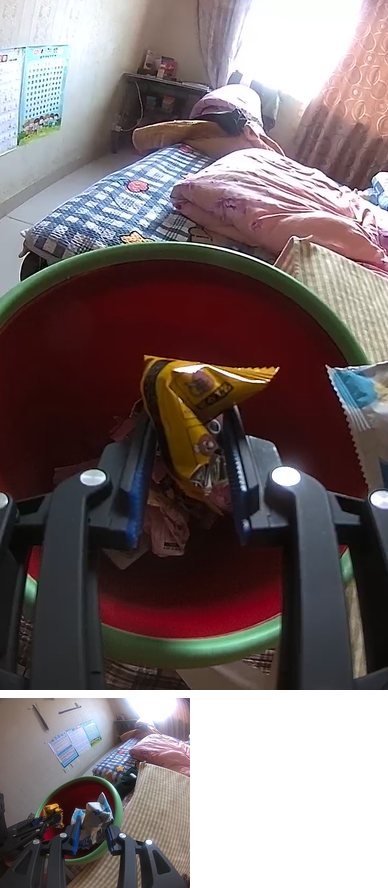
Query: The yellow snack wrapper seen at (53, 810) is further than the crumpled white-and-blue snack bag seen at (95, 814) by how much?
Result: 7.2cm
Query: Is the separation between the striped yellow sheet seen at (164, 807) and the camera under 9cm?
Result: No
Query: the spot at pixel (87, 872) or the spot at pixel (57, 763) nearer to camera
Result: The spot at pixel (87, 872)
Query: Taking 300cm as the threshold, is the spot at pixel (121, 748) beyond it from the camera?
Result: No
